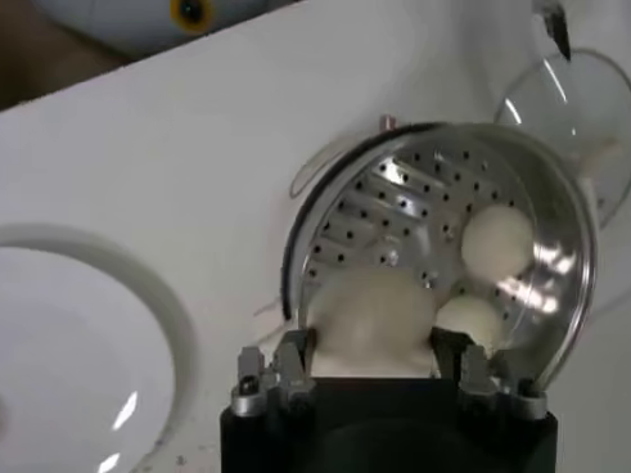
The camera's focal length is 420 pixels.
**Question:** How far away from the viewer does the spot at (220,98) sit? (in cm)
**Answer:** The spot at (220,98) sits about 47.9 cm away.

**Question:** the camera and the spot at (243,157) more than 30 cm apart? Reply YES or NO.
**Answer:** YES

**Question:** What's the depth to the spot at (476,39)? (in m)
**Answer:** It's roughly 0.528 m from the lens.

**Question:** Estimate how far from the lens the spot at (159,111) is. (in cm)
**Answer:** Somewhere near 46.9 cm.

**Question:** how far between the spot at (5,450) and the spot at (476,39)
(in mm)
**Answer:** Straight line: 749 mm.

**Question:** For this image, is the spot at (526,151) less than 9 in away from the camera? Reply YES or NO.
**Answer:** NO

